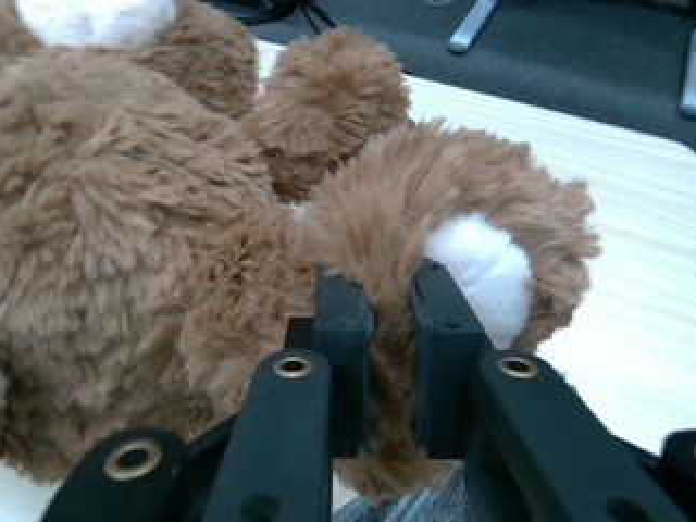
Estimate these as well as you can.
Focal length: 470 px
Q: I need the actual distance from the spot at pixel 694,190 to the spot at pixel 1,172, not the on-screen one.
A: 443 millimeters
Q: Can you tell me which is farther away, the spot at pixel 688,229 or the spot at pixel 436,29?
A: The spot at pixel 436,29
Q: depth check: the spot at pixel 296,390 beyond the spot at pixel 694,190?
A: Nope
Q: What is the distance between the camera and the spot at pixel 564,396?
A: 64 millimeters
